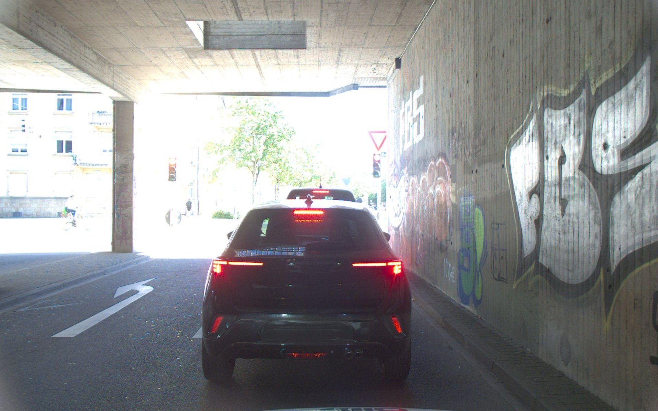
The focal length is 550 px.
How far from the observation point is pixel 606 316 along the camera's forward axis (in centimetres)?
419

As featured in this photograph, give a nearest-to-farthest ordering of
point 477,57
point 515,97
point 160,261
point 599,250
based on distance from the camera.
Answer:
point 599,250
point 515,97
point 477,57
point 160,261

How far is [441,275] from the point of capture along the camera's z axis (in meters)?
9.49

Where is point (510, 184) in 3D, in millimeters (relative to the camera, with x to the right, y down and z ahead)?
(1969, -188, 6188)

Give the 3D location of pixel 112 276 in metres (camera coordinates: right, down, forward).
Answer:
(-4.46, 1.43, 11.13)

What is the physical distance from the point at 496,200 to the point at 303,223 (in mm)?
2867

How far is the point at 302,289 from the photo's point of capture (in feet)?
14.3

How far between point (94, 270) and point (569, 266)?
981cm

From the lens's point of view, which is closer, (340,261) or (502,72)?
(340,261)

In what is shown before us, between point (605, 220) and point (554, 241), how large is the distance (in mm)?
866

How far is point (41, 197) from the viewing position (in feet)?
154

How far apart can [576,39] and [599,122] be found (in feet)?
2.67

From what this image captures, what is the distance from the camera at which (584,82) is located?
4.55 metres

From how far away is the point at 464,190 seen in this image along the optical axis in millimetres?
8018

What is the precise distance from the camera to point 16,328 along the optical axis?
21.5ft

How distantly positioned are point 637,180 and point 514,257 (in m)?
2.41

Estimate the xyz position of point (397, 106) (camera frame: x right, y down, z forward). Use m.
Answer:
(1.63, -2.36, 14.32)

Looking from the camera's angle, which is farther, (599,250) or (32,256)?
(32,256)

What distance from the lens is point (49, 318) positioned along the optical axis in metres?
7.19

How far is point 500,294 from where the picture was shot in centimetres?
648

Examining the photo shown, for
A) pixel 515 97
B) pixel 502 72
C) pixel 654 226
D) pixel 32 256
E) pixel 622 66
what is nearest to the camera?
pixel 654 226

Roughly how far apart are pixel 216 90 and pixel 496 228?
40.2ft
